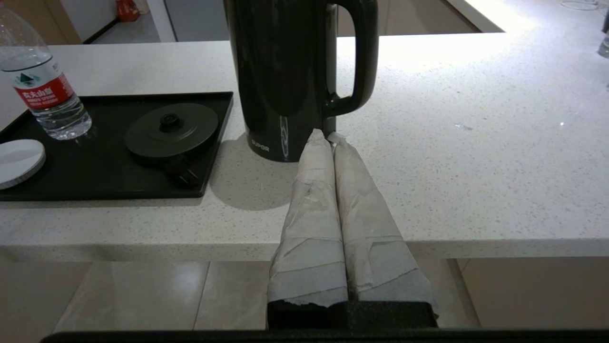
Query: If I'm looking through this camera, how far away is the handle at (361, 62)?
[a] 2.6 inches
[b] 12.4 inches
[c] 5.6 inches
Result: b
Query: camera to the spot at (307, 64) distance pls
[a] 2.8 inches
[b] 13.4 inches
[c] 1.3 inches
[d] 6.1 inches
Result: b
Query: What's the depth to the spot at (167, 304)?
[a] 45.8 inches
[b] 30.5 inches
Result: a
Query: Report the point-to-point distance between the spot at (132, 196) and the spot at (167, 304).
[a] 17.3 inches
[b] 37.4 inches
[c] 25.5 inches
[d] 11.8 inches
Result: b
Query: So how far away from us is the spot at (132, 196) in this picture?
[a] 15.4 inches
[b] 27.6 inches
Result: a
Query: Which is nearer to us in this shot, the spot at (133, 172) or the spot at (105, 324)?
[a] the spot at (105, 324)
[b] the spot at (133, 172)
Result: b
